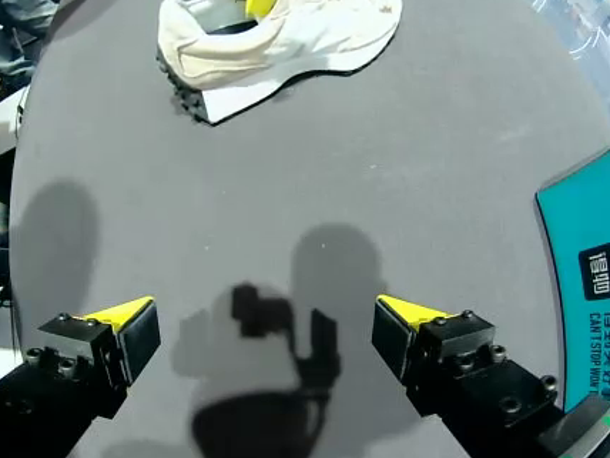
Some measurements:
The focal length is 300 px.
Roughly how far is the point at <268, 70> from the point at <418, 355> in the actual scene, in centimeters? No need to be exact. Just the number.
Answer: 27
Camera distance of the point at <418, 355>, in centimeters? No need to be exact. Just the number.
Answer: 8
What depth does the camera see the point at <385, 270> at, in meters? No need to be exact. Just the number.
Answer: 0.26
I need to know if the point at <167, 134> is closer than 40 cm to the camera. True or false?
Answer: true
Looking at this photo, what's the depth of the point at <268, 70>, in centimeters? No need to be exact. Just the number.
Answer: 26
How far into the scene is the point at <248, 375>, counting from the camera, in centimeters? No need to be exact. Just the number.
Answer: 23
